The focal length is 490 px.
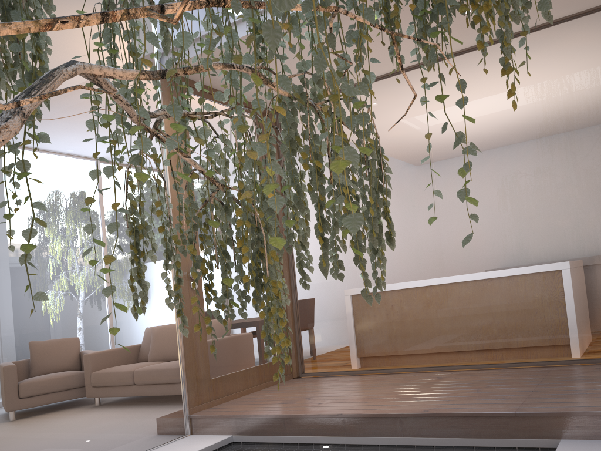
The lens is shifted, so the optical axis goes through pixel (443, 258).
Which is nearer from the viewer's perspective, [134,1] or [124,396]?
[134,1]

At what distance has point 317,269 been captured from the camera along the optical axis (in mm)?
4375

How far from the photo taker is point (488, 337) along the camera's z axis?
3.75m

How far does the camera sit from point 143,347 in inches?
125

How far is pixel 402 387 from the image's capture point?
345 centimetres

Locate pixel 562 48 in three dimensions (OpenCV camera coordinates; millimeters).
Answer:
(851, -1503, 3526)

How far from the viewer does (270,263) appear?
4.47ft

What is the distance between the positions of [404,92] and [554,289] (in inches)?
79.0

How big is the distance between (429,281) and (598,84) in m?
1.88

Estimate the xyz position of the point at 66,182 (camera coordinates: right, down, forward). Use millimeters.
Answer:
(-2179, -445, 2868)

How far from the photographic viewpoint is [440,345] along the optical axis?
154 inches

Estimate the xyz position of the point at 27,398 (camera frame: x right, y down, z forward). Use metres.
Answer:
(-2.14, 0.73, 2.57)

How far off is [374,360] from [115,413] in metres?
1.83

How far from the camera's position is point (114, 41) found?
131cm

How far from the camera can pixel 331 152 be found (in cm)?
128

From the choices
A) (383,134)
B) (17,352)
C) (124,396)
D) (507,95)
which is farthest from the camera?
(383,134)

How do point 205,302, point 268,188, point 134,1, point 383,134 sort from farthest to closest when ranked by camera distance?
point 383,134, point 205,302, point 134,1, point 268,188

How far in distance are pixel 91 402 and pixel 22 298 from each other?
703 mm

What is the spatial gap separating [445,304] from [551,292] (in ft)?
2.73

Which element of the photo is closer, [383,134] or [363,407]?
[363,407]

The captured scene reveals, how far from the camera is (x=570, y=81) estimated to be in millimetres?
3506

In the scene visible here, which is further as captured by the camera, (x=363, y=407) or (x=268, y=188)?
(x=363, y=407)

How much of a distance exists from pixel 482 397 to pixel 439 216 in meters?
1.55
